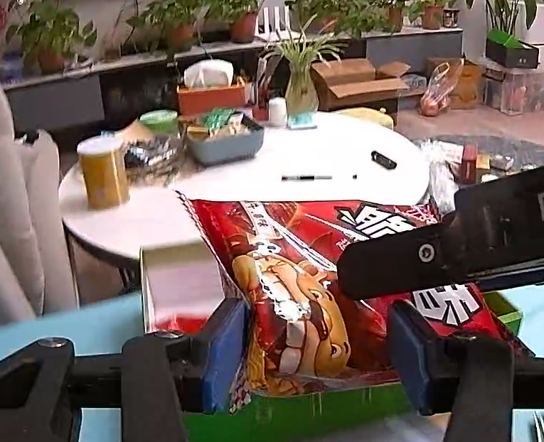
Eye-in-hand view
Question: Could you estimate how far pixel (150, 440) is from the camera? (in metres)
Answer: Somewhere near 0.069 m.

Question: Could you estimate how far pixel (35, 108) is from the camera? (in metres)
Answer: Somewhere near 2.165 m.

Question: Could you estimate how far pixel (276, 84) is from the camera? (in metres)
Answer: Somewhere near 1.373 m.

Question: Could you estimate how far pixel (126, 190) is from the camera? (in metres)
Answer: Somewhere near 0.979 m.

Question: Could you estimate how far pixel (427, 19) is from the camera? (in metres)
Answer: Somewhere near 2.766 m.

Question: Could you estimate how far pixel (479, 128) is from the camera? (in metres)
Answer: Somewhere near 2.494 m.

